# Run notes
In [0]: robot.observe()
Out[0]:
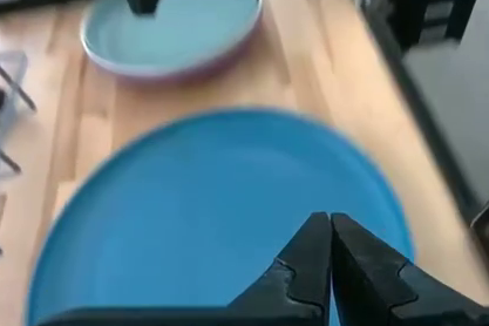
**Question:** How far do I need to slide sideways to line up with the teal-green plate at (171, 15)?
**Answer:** Left: 0.152 metres

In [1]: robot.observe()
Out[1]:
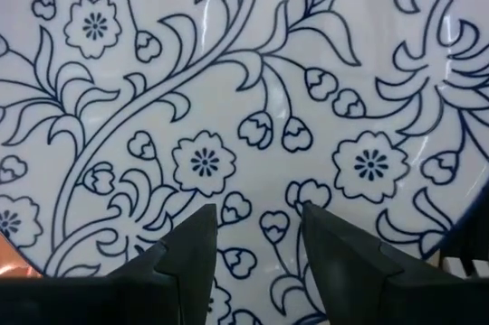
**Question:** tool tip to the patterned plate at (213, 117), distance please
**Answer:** Approximately 0.042 metres

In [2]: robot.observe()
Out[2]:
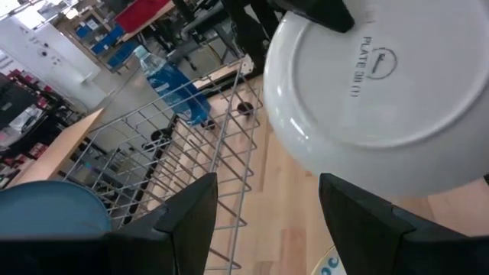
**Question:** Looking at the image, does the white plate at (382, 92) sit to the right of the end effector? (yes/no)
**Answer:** Yes

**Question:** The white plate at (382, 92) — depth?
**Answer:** Approximately 0.186 metres

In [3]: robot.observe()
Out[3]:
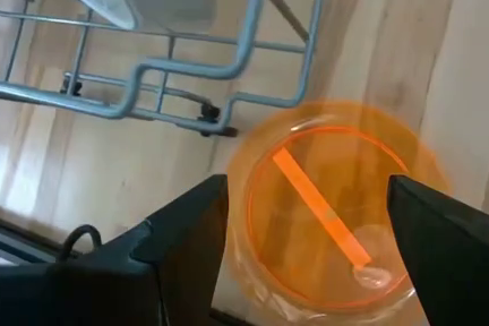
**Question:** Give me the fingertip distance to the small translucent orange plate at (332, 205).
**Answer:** Approximately 0.150 metres

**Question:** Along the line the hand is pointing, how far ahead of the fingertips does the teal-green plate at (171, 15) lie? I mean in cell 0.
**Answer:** Approximately 0.362 metres

